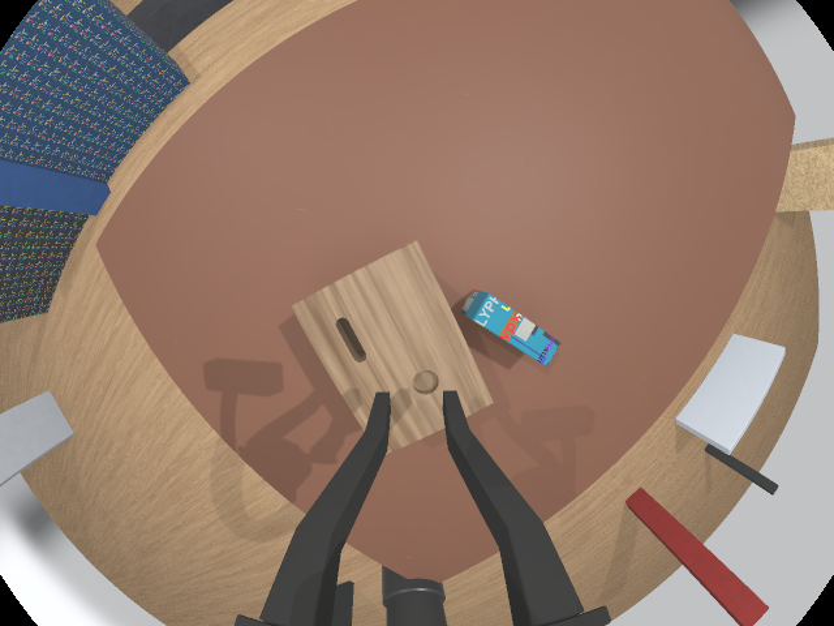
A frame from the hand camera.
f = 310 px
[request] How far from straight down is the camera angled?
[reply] 10°.
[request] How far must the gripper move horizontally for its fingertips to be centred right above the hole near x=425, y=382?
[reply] 0.011 m.
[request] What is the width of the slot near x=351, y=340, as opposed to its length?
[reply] 0.008 m.
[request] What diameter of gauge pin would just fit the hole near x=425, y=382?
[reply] 0.016 m.
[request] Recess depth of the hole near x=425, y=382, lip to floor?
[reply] 0.006 m.
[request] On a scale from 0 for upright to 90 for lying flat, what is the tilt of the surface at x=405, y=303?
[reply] 90°.
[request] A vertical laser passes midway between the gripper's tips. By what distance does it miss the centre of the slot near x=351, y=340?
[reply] 0.040 m.
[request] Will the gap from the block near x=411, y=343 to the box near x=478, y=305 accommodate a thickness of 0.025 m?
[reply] No.
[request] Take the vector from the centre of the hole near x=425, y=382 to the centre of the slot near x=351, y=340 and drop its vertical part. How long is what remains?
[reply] 0.051 m.
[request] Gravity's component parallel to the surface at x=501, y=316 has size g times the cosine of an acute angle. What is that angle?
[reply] 90°.
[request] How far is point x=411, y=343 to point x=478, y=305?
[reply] 0.069 m.
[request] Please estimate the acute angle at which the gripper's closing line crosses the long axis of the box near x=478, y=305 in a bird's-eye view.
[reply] 33°.
